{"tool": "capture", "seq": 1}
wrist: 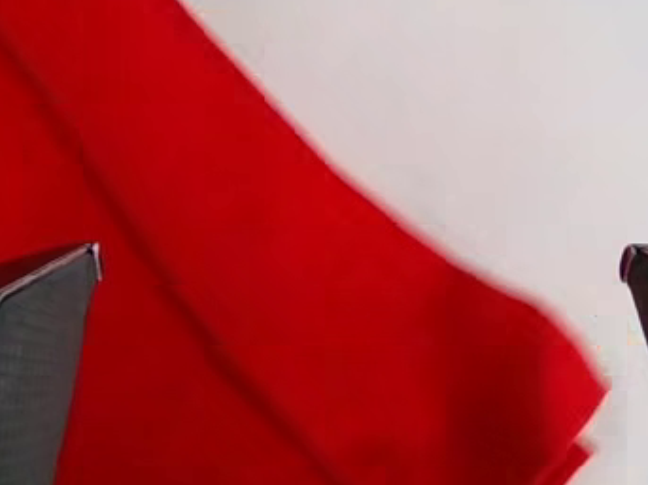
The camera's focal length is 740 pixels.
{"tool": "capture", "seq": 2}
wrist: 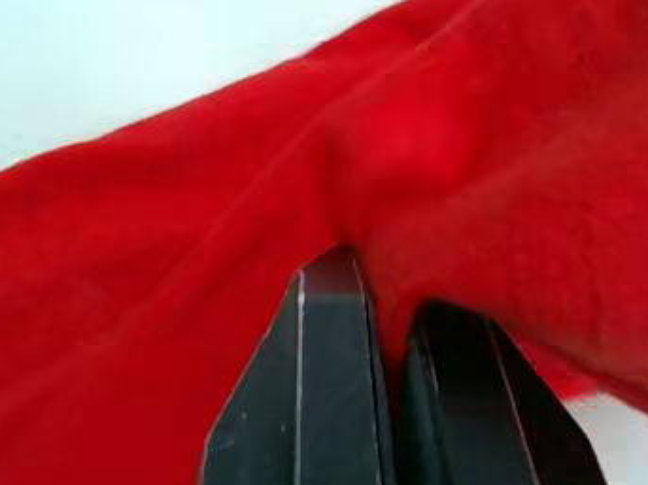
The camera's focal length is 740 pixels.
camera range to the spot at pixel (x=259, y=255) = 12.5 centimeters
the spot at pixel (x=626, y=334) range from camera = 6.8 centimeters
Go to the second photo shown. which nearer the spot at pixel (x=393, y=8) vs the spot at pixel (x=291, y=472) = The spot at pixel (x=291, y=472)
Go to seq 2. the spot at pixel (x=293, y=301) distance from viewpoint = 7.2 centimeters
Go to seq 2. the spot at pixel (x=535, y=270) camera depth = 6.6 centimeters
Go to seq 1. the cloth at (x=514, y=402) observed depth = 13.3 centimeters
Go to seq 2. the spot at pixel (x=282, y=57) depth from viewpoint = 17.8 centimeters
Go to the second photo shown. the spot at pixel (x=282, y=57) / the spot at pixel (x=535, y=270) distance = 12.4 centimeters
